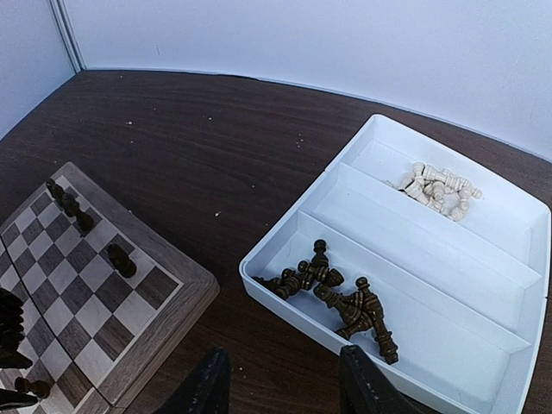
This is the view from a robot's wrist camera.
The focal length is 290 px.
[request] How far does the arm still need to advance before the fingertips are even with the checkered board at x=87, y=314, in inches? Number only.
[reply] 3.5
[request] lateral delta fingertips to the checkered board at x=87, y=314
Give it in inches. Number only. Count right as positive.
[reply] -6.8
[request] how much do we shift the wrist sideways to center the fingers on the dark pawn at x=119, y=259
Give it in inches. Number only. Count right as positive.
[reply] -5.3
[request] How far left or right of the fingertips is the white tray at x=461, y=286, in inches? Number only. Count right as positive.
[reply] +7.0
[request] Tell me how far into the scene the white tray at x=461, y=286 sits, measured from the camera. Give it in inches. Number only.
[reply] 9.7
[request] how far forward along the approach axis is the dark pawn at x=119, y=259 relative to the finger tips
Give it in inches. Number only.
[reply] 4.5
